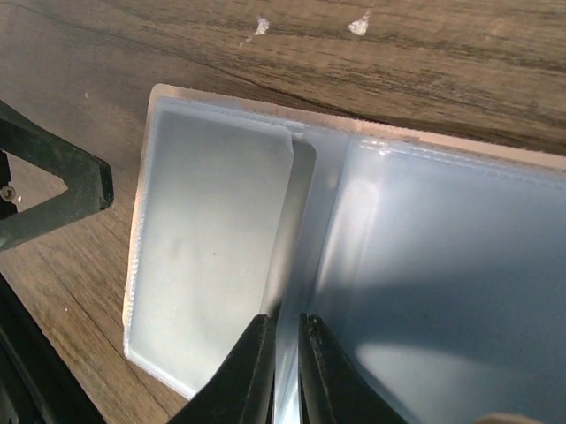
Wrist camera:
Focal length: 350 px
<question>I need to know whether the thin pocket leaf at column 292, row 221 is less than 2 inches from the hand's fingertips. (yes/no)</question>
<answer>yes</answer>
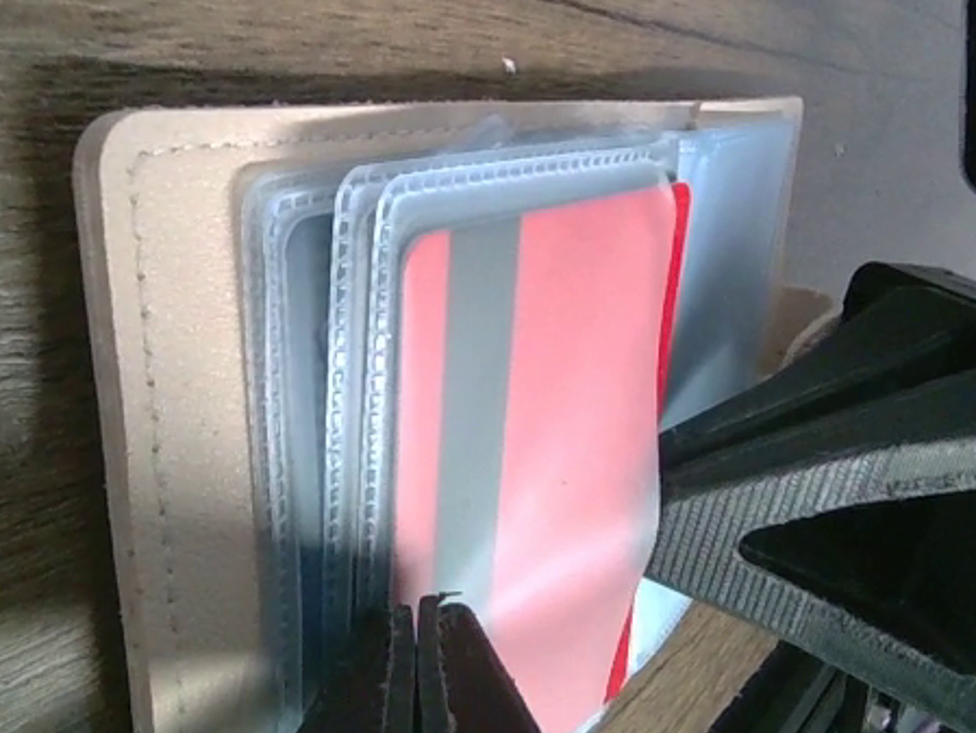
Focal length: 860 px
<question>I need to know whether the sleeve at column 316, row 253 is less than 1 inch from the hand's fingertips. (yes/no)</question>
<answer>no</answer>
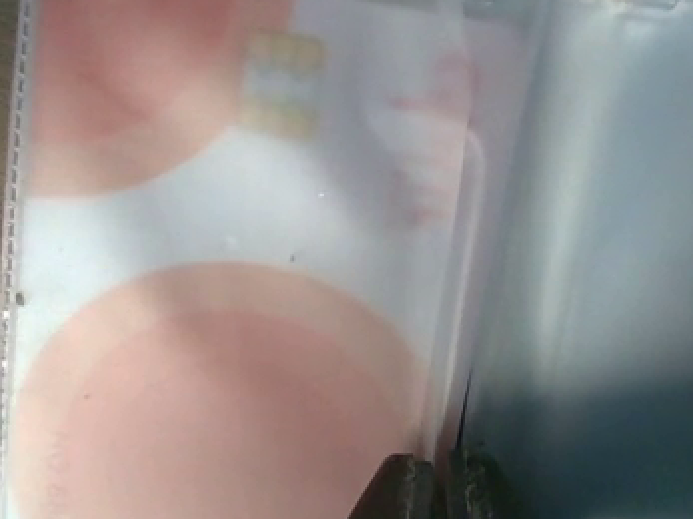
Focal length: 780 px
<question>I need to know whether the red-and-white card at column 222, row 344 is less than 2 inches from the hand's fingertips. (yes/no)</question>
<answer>yes</answer>
